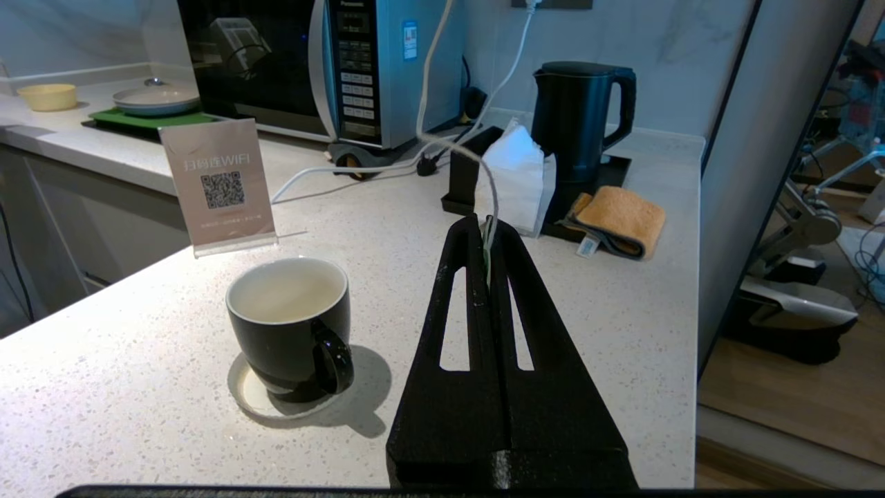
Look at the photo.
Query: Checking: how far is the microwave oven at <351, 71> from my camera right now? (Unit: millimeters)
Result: 762 mm
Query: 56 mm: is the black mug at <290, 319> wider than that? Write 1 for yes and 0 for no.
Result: 1
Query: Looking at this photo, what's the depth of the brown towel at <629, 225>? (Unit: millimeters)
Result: 594 mm
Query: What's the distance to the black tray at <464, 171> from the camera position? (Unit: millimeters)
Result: 631 mm
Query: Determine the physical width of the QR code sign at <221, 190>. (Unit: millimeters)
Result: 42 mm
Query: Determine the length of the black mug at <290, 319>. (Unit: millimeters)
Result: 116 mm
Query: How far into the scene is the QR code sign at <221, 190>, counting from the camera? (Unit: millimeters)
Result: 538 mm
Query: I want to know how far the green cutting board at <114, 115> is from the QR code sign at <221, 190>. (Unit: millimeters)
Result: 704 mm
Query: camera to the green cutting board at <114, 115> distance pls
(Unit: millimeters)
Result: 1000 mm
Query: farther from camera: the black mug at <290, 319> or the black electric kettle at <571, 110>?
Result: the black electric kettle
